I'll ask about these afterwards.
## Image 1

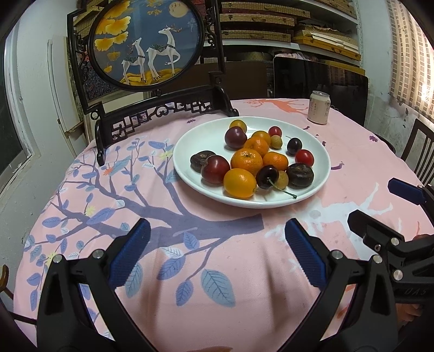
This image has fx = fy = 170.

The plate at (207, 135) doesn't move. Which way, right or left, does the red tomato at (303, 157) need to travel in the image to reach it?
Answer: Left.
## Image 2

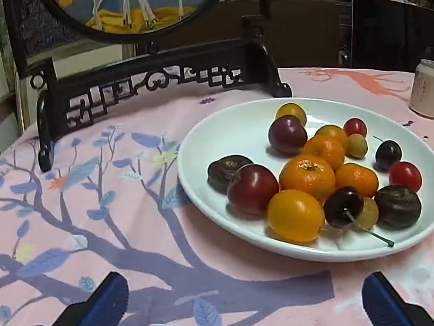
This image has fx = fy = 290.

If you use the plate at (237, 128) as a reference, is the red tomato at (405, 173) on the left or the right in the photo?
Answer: Right.
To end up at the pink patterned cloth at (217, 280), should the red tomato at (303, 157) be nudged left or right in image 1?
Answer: Left.
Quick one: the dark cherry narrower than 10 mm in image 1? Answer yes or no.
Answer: No.
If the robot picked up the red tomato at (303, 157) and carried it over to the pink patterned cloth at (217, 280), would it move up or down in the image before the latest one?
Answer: Down.
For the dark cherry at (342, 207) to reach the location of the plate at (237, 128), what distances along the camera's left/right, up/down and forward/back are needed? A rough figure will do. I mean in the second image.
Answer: 74 mm to the left, 82 mm up, 138 mm forward.
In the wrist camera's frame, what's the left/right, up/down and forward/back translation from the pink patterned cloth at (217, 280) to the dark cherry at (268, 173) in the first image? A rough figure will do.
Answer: 60 mm to the right, 104 mm up, 53 mm forward.
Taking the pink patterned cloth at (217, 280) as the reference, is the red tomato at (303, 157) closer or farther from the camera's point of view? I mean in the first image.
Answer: Farther.
